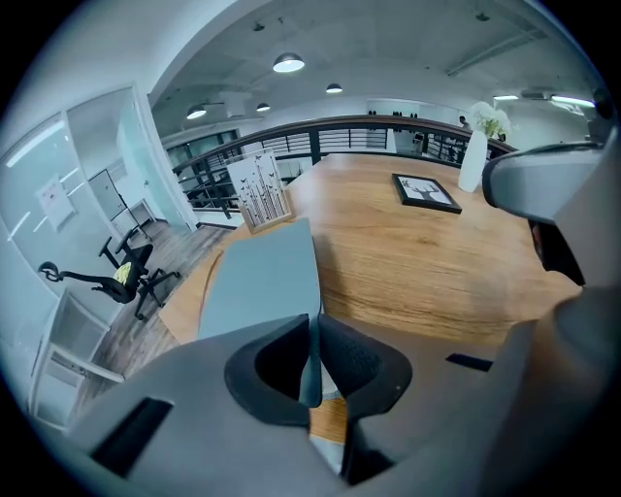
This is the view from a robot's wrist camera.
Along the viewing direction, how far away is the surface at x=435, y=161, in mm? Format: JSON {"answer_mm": 649}
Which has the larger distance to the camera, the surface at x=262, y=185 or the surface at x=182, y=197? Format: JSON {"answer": "surface at x=182, y=197"}
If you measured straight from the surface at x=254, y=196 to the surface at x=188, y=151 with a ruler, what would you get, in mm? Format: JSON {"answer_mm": 6046}
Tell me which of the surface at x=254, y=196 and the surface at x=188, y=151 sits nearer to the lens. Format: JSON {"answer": "surface at x=254, y=196"}
